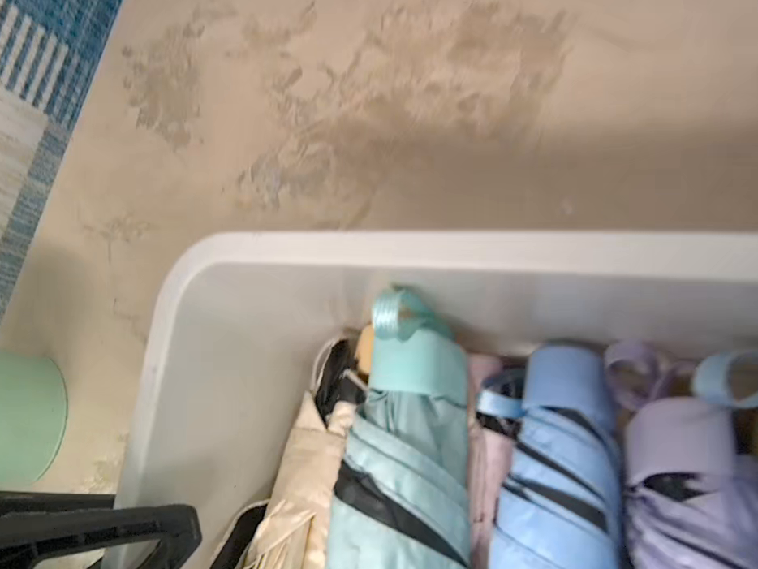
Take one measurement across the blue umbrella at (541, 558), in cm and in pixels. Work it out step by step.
Physical span ≈ 4.3 cm
Edges: (489, 560), (622, 557)
Span in pixels = √((622 − 489)² + (560 − 557)²) = 133 px
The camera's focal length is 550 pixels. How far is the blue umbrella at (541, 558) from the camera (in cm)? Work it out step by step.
Depth = focal length × physical span ÷ span in pixels = 550 × 4.3 ÷ 133 = 17.8 cm
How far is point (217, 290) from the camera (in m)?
0.227
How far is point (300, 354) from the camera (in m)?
0.284
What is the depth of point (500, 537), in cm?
19.7
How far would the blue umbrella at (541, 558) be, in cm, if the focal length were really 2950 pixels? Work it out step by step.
Depth = focal length × physical span ÷ span in pixels = 2950 × 4.3 ÷ 133 = 95.4 cm
